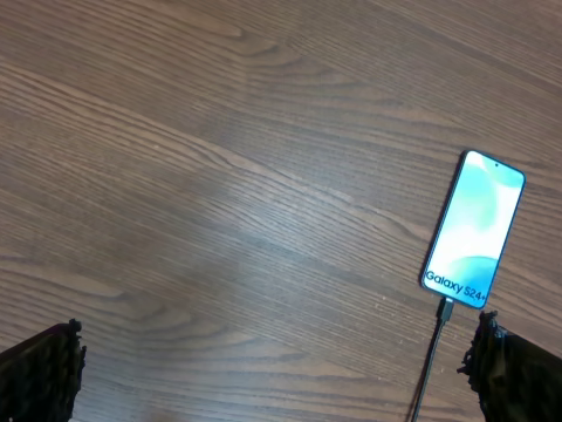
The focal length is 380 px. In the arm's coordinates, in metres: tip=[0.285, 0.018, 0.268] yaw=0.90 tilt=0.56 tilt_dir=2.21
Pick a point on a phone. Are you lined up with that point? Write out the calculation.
Phone: at (484, 197)
Where the gripper would land: (218, 271)
Offset right in the image ~ 0.277 m
Offset up in the image ~ 0.078 m
Image right, in the arm's axes = (cos(yaw), sin(yaw)) = (cos(0.90), sin(0.90)) = (0.622, 0.783)
Image up, in the arm's axes = (-sin(yaw), cos(yaw)) = (-0.783, 0.622)
Move = offset right * image right + offset up * image up = 0.277 * (0.622, 0.783) + 0.078 * (-0.783, 0.622) = (0.111, 0.265) m
New position = tip + move = (0.285, 0.018) + (0.111, 0.265) = (0.396, 0.283) m
Length of the move = sqrt(0.111**2 + 0.265**2) = 0.287 m
Lined up (within 0.02 m)? 0.287 >= 0.02, so no
